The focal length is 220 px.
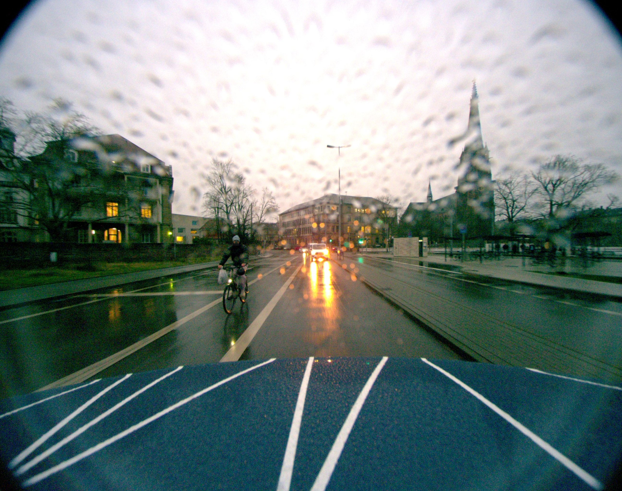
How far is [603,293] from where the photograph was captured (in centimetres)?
722

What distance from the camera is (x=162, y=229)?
42374 mm

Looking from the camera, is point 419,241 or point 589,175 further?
point 589,175

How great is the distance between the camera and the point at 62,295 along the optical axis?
8.39 metres

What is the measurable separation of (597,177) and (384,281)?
65780 mm

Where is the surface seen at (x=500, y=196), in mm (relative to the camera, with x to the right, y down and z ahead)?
(50460, -13870, 58521)

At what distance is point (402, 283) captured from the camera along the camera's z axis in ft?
30.9

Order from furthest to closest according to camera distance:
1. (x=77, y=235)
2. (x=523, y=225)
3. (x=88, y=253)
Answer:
(x=523, y=225)
(x=77, y=235)
(x=88, y=253)

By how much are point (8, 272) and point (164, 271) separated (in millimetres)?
6829

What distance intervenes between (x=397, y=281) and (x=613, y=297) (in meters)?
6.13

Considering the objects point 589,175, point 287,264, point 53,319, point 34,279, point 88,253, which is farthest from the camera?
point 589,175

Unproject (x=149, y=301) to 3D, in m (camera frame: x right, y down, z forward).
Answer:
(-5.64, 1.84, 7.55)

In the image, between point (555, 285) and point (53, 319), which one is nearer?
point (53, 319)

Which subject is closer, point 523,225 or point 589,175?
point 589,175

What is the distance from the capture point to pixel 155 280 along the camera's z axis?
1232cm

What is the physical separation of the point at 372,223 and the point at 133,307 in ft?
256

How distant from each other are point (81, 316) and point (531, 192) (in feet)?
231

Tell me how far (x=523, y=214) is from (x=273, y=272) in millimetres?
62288

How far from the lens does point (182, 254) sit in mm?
34052

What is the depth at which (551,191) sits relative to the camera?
47.2 metres

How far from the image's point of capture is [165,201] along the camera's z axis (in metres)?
42.6

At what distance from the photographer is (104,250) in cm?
2838

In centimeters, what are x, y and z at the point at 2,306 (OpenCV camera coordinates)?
(-970, 182, 683)
